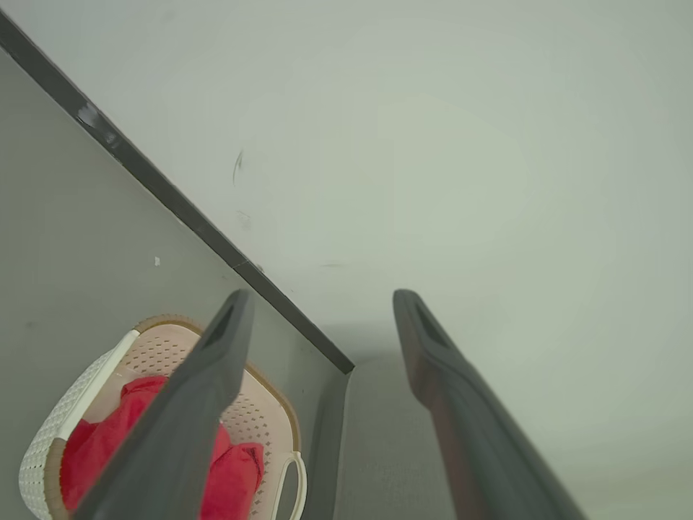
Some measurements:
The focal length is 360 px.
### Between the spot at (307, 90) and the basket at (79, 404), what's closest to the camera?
It looks like the basket at (79, 404) is nearer.

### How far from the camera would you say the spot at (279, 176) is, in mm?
It's about 574 mm away.

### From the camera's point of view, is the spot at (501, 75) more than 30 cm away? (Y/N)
Y

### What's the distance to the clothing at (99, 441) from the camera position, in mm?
352 mm from the camera.

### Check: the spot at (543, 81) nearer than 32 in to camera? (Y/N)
Y

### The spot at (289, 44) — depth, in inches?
Depth: 17.5 in.

